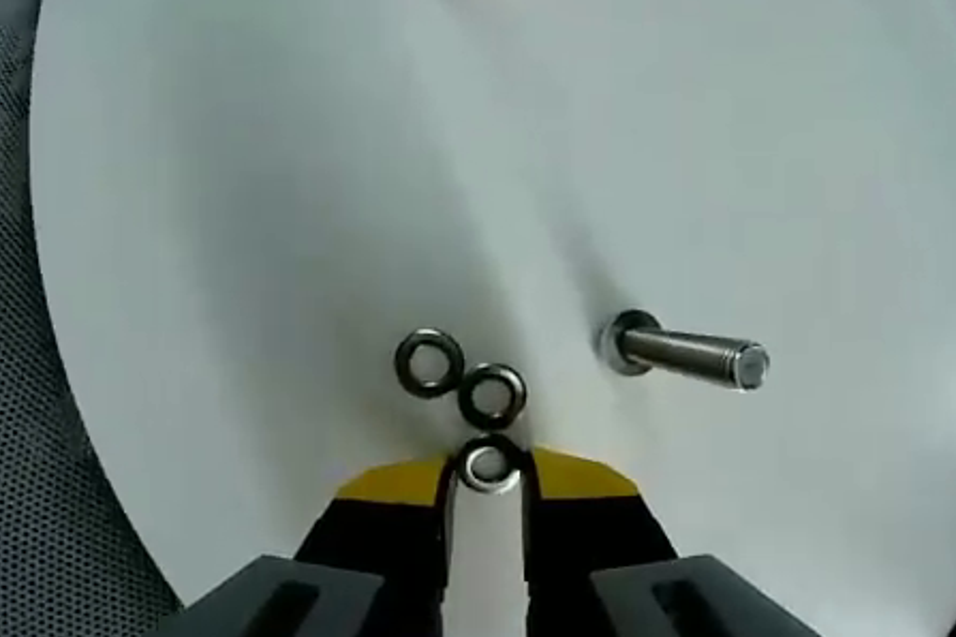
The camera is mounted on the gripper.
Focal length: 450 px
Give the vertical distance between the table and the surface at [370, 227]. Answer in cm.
0.0 cm

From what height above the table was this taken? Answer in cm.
12.7 cm

